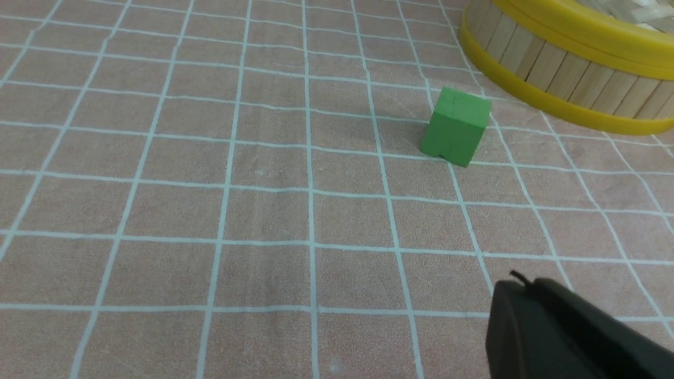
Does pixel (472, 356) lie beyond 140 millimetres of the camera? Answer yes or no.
yes
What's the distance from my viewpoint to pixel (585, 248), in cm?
Its depth is about 28.9 centimetres.
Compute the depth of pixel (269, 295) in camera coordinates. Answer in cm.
Roughly 22.7 centimetres.
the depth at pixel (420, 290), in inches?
That's 9.7 inches.
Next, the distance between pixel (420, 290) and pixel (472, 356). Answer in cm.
Around 4.0 centimetres.
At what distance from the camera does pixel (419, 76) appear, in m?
Depth: 0.391 metres.
